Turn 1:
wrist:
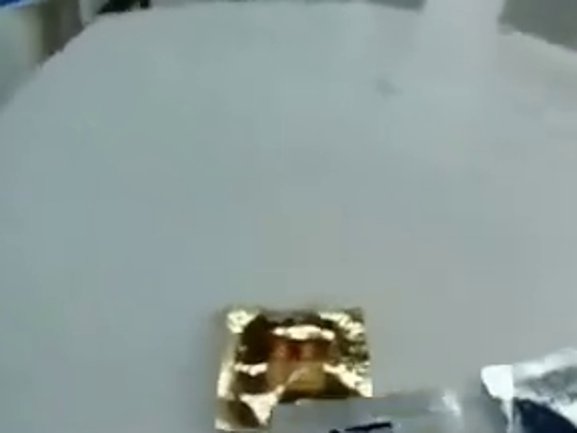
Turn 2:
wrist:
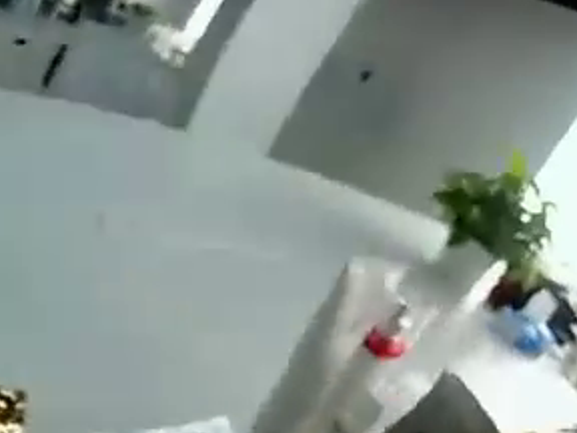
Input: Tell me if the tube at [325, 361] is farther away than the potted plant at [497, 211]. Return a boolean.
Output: false
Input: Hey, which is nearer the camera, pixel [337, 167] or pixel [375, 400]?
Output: pixel [375, 400]
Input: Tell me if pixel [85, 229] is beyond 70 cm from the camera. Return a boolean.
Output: false
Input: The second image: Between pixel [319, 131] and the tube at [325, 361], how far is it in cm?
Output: 328.6
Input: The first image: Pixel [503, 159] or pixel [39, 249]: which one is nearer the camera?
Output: pixel [39, 249]
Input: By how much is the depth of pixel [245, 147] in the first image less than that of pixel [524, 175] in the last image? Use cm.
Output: 70.7
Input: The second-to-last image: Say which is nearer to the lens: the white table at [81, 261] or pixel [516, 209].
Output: white table at [81, 261]
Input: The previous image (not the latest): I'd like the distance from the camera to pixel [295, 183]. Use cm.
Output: 27.6
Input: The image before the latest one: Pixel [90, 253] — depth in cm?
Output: 22.3
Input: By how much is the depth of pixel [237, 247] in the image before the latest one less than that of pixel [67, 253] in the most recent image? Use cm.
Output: 19.9
